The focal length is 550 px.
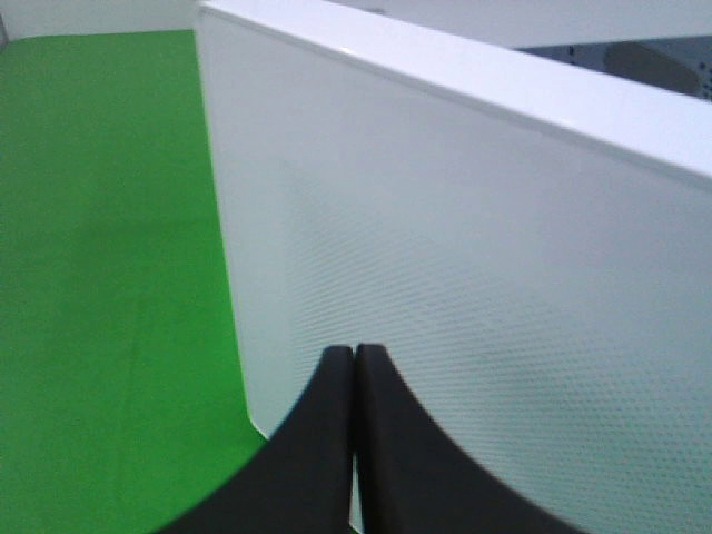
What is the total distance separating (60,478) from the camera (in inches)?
12.63

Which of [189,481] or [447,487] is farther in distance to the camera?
[189,481]

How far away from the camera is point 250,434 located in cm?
34.5

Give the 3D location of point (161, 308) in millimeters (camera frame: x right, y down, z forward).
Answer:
(-152, 52, 436)

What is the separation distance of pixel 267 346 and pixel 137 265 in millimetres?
265

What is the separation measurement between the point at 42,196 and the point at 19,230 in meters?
0.06

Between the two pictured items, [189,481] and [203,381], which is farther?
[203,381]

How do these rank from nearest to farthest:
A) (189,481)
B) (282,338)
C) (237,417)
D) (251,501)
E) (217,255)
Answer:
(251,501), (282,338), (189,481), (237,417), (217,255)

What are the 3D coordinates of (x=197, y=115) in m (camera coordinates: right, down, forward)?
(-0.208, -0.170, 0.733)

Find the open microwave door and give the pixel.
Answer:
(467,279)

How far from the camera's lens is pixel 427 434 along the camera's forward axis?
0.271ft

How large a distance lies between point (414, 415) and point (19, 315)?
0.44 meters

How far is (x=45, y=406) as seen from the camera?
1.187 feet

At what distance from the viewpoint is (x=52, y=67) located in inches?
34.45

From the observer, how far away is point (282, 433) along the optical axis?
8.3 cm

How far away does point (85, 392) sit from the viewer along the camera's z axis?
1.217 feet

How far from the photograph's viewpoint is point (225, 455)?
13.06 inches

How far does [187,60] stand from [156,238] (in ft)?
1.62
